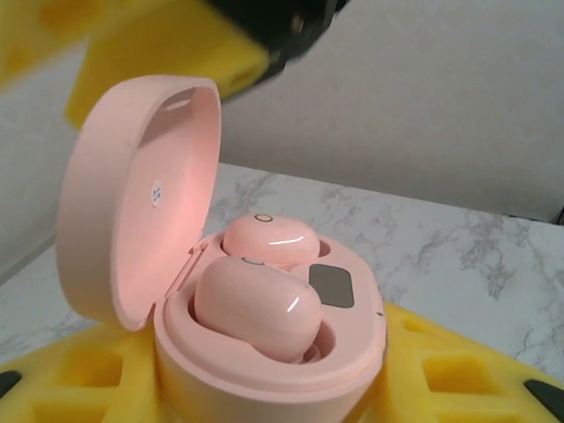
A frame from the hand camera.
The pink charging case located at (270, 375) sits 6 centimeters from the camera.
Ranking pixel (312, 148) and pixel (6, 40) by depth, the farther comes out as pixel (312, 148).
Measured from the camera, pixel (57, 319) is 51 centimeters away.
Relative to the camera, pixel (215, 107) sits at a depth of 9 centimeters.
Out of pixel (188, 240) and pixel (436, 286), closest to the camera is pixel (188, 240).
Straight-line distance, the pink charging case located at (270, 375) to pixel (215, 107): 6 centimeters.
